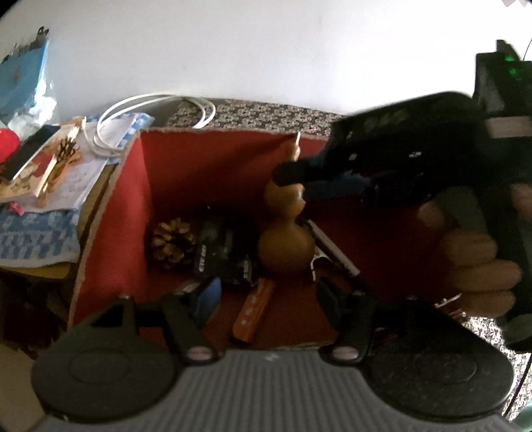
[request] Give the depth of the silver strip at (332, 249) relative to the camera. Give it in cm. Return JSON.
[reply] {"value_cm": 28.1}
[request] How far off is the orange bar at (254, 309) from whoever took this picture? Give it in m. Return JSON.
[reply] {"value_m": 0.216}
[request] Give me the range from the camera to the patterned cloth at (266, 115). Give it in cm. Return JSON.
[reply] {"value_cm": 51.2}
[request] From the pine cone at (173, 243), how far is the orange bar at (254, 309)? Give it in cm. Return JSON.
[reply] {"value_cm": 9.9}
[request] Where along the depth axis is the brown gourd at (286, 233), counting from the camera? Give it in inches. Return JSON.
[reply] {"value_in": 8.9}
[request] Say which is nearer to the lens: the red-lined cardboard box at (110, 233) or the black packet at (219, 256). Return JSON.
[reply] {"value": "red-lined cardboard box"}
